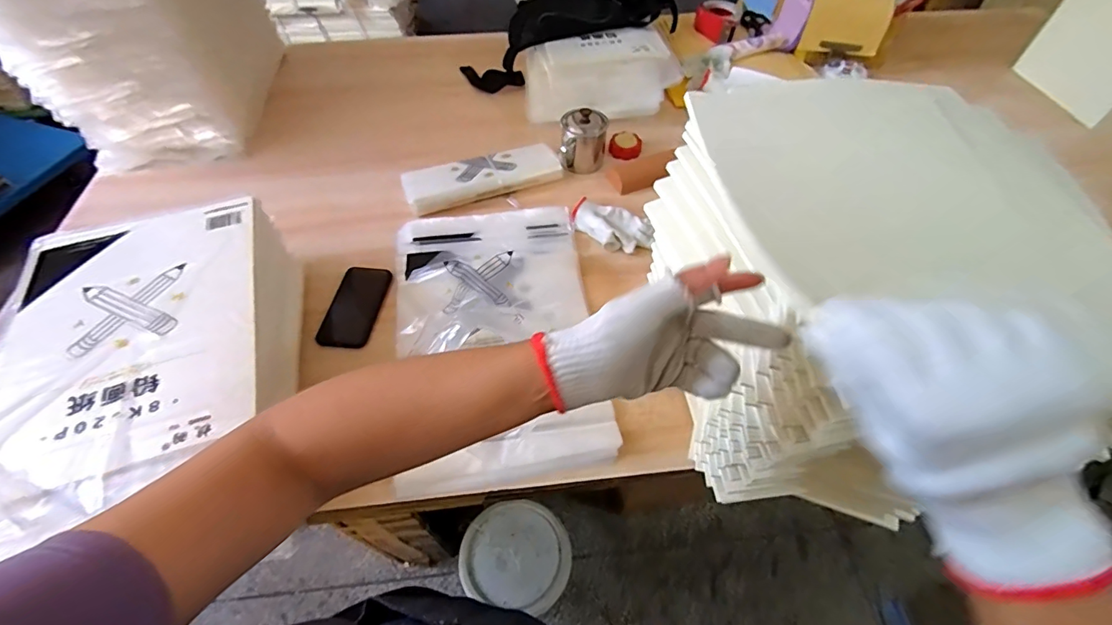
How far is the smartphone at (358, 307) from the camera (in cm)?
76.3
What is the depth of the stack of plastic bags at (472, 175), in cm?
91.7
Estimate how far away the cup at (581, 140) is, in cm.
93.4
